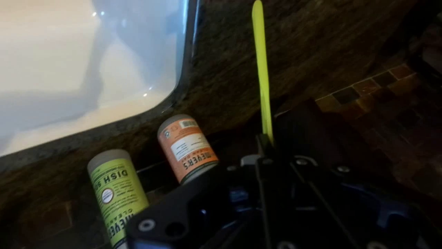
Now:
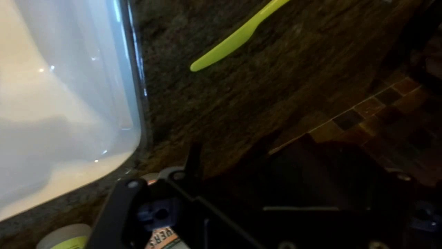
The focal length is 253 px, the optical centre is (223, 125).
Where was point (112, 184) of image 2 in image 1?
[152, 118]
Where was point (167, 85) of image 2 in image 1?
[213, 34]
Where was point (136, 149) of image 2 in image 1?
[174, 91]
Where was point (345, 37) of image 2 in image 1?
[356, 14]
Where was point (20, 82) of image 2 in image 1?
[73, 26]
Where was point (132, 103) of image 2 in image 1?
[180, 48]
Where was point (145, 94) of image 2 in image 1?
[194, 40]
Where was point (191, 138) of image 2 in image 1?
[218, 88]
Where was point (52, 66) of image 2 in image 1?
[102, 12]
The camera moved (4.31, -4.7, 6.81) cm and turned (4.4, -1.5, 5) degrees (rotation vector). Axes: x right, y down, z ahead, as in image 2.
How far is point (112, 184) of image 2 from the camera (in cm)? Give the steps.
In image 1: (152, 118)
Lens distortion: small
With the camera's turn undone = (152, 118) rotated by (-4.4, 1.5, -5) degrees = (159, 143)
Disparity in x = 159 − 112 = 47 px
Pixels from centre = 159 − 223 = -64 px
Depth = (focal length × move right − pixels from centre × move ahead) ÷ disparity = (253 × 4.31 − (-64) × 6.81) ÷ 47 = (1090.43 − (-435.84)) ÷ 47 = 1526.27 ÷ 47 = 32.5 cm
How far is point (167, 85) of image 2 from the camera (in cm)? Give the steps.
In image 1: (213, 34)
Lens distortion: small
With the camera's turn undone = (213, 34) rotated by (-4.4, 1.5, -5) degrees = (213, 56)
Disparity in x = 213 − 167 = 46 px
Pixels from centre = 213 − 223 = -10 px
Depth = (focal length × move right − pixels from centre × move ahead) ÷ disparity = (253 × 4.31 − (-10) × 6.81) ÷ 46 = (1090.43 − (-68.1)) ÷ 46 = 1158.53 ÷ 46 = 25.2 cm
